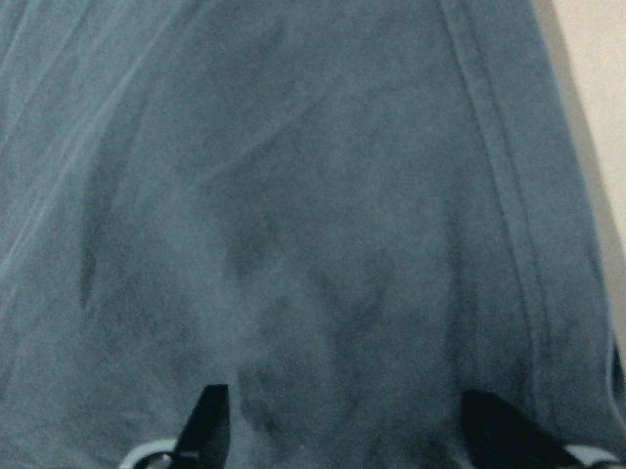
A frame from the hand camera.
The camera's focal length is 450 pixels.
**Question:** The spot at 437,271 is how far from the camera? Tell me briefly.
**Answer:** In camera coordinates, the spot at 437,271 has a depth of 13.2cm.

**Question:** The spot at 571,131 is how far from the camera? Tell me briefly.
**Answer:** In camera coordinates, the spot at 571,131 has a depth of 12.0cm.

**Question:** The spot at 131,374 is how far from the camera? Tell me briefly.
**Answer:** In camera coordinates, the spot at 131,374 has a depth of 16.2cm.

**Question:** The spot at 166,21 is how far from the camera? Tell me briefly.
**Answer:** In camera coordinates, the spot at 166,21 has a depth of 15.2cm.

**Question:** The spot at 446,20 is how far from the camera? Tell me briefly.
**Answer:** In camera coordinates, the spot at 446,20 has a depth of 13.0cm.

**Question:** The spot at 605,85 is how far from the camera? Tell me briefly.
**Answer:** In camera coordinates, the spot at 605,85 has a depth of 11.6cm.

